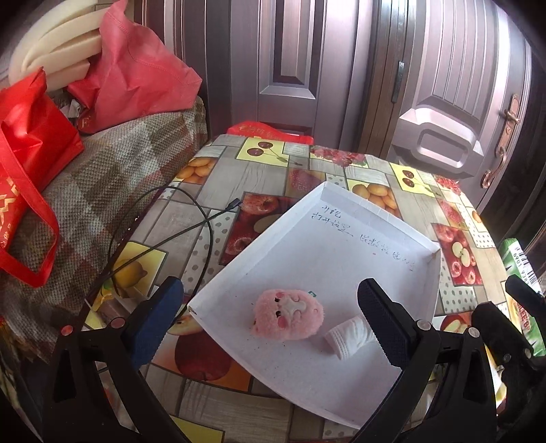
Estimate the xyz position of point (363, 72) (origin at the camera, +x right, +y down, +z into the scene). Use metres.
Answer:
(0.303, -0.490, 0.505)

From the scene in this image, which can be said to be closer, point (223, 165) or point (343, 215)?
point (343, 215)

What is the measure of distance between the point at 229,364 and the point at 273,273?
0.426 feet

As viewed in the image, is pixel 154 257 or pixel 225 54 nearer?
pixel 154 257

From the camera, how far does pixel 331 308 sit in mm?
240

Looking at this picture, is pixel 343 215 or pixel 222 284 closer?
pixel 222 284

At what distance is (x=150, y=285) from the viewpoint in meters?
0.246

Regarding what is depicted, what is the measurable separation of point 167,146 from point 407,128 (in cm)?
81.9

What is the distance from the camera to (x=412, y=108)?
22.57 inches

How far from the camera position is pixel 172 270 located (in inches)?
10.54

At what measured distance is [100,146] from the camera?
287mm

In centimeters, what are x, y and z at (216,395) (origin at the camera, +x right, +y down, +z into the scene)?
(-5.7, 18.3, 16.2)

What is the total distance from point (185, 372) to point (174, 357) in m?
0.022

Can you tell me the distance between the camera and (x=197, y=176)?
406mm

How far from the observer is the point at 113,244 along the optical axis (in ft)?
1.041

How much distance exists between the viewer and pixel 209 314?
22.0 centimetres

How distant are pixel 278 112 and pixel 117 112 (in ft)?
1.888

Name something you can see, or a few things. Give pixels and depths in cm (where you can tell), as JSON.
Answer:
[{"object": "shallow white cardboard tray", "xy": [341, 245], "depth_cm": 31.0}, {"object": "fruit-print cloth", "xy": [266, 170], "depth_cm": 43.7}, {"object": "pink plush toy", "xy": [288, 319], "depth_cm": 19.0}, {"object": "rolled white sock", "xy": [348, 337], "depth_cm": 18.5}, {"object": "black cable", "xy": [196, 225]}]
